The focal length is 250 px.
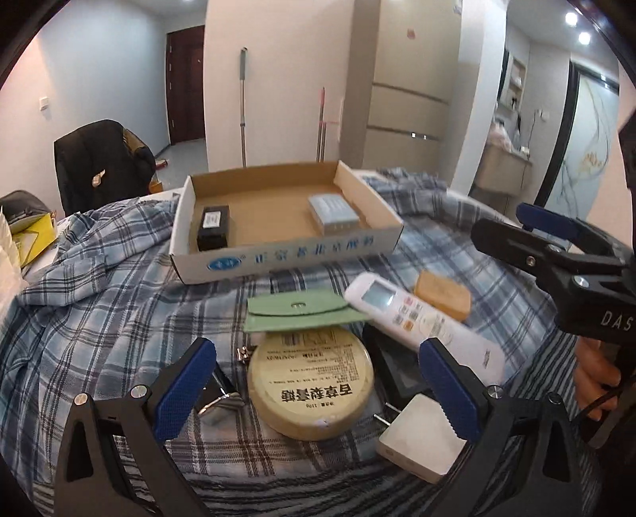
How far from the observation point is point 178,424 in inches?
2.48

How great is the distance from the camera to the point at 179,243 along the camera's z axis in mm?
210

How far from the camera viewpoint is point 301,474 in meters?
0.11

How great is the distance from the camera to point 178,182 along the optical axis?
2.07 metres

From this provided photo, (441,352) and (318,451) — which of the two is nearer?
(441,352)

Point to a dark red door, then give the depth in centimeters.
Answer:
(185, 84), 264.4 centimeters

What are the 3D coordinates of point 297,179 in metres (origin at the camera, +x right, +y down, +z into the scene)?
(-0.032, -0.139, 0.362)

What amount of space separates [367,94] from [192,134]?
11.616ft

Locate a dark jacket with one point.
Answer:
(99,159)

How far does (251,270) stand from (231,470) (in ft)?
0.55

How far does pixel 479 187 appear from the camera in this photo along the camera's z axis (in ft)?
5.27

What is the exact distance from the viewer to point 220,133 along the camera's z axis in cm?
134.3

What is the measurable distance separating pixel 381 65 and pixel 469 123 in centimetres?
77.2

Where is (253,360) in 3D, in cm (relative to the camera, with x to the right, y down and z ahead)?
(-3.4, 4.9, 12.2)

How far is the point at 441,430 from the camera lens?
0.349 ft

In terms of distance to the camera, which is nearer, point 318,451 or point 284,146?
point 318,451

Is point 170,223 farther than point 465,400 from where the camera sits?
Yes

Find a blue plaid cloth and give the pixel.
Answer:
(99, 302)

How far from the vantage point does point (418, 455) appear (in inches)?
3.78

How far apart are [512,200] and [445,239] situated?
2.49 metres
